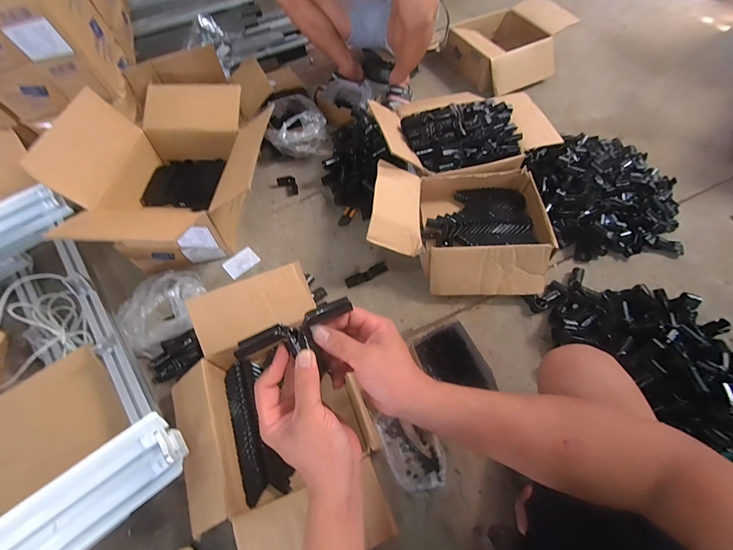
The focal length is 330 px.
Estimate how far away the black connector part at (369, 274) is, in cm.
95.3
